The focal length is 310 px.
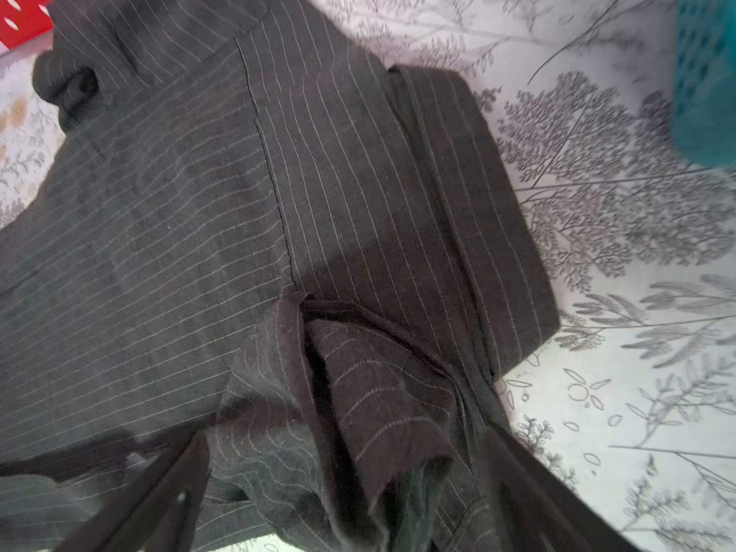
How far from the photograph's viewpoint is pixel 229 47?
9.54 inches

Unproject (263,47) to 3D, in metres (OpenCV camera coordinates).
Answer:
(-0.082, -0.167, 0.232)

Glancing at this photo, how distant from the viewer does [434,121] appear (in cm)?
17.8

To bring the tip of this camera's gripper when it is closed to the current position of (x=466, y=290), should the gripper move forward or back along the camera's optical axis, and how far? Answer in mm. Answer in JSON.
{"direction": "forward", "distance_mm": 78}

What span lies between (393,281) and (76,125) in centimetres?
34.0

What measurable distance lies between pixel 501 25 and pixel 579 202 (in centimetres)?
10.6

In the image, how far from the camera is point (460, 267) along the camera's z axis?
0.580 feet

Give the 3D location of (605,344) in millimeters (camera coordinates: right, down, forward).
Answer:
(116, 31, 162)

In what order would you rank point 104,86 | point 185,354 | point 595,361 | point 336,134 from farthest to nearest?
point 104,86 → point 185,354 → point 336,134 → point 595,361

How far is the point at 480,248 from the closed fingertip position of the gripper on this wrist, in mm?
118

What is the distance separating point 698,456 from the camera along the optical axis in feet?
0.493

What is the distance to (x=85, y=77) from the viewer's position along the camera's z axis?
0.270 metres

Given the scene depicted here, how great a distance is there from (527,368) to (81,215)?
39.2cm

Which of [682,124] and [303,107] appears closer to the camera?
[682,124]

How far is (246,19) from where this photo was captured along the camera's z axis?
23.6 centimetres

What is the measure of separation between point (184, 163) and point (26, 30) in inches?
14.99

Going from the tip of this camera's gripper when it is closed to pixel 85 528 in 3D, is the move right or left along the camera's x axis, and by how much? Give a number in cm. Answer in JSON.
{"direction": "left", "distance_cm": 4.7}

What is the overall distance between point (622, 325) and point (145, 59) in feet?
1.280

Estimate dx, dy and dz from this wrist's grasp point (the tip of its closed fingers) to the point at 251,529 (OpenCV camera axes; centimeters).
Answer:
(-6.9, 10.7, 10.6)

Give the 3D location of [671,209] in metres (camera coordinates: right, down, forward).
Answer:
(0.142, -0.030, 0.156)

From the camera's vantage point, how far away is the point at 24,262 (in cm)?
30.8

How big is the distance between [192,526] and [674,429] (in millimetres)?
200

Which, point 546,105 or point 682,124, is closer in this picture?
point 682,124

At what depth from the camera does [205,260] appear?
242mm

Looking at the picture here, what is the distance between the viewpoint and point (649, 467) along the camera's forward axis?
0.510 feet

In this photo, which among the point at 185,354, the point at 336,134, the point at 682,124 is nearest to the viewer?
the point at 682,124

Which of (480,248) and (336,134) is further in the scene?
(336,134)
